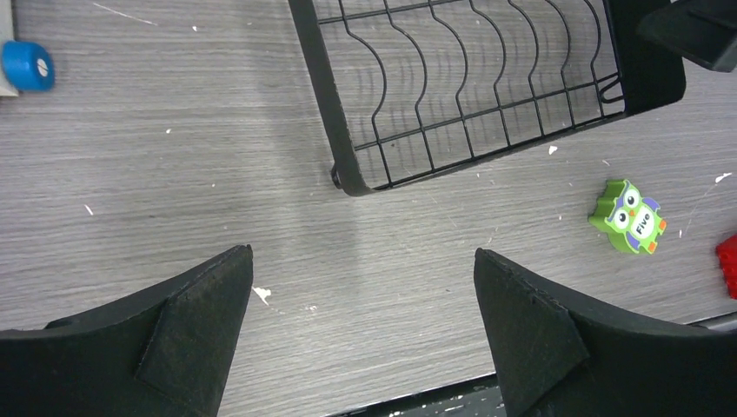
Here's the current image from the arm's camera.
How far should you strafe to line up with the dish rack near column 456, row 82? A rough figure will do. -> I'd say 0.08 metres right.
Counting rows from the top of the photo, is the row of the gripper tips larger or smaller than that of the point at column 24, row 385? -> The row number is smaller for the gripper tips.
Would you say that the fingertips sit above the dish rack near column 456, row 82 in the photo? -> Nope.
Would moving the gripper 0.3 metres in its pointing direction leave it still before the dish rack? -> nope
